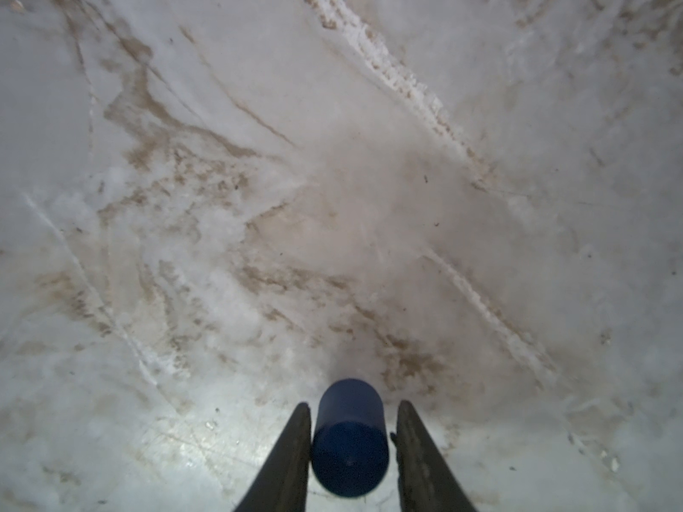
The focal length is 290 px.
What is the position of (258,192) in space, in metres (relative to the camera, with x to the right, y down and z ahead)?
(-0.032, -0.023, 0.113)

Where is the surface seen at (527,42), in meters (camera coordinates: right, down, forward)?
(0.071, -0.075, 0.105)

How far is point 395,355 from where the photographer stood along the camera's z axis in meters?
0.111

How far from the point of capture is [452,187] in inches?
4.25

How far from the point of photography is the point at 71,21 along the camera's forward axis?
0.115 metres

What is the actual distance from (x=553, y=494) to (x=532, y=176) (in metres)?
0.115

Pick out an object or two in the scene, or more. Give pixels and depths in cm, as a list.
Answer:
- small blue cap (350, 436): 8.6 cm

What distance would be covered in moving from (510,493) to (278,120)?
16.3 centimetres

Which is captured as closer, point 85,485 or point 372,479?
point 372,479

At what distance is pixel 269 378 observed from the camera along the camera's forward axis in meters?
0.114

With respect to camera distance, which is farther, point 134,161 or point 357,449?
point 134,161

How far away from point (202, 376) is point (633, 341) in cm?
16.7

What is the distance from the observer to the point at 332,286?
4.40 inches

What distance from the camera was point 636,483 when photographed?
10.6 centimetres

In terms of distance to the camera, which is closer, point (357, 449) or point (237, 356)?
point (357, 449)

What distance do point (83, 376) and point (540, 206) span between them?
189 millimetres

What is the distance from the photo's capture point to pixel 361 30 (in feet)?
0.356

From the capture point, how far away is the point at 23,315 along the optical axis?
120mm
